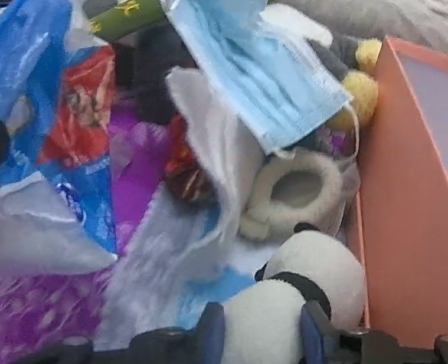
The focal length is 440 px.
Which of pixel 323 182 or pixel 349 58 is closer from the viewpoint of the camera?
pixel 323 182

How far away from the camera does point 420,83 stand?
1.162 ft

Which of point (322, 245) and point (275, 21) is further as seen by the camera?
point (275, 21)

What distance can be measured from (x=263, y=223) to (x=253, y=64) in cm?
10.9

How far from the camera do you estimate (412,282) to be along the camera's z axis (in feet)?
0.58

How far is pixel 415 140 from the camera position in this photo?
0.714ft

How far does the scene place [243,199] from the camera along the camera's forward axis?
24.9 cm

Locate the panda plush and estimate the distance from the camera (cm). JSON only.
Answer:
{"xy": [282, 315], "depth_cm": 12.4}

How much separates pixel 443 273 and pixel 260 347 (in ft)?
0.27

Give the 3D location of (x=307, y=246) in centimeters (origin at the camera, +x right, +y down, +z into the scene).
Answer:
(3.5, 2.7, 18.3)

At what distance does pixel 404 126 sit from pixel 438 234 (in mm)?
95

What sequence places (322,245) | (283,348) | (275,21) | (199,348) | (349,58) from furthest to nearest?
(349,58), (275,21), (322,245), (283,348), (199,348)

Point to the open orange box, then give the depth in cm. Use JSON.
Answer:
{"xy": [423, 220], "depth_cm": 18.1}

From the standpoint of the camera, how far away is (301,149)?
0.992ft

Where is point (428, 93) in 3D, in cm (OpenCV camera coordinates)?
(18.2, -8.2, 35.9)

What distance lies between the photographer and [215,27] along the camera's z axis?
30.2 centimetres

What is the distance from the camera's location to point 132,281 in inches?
9.63

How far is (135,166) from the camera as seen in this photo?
1.095ft

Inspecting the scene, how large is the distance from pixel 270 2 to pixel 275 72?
0.12m
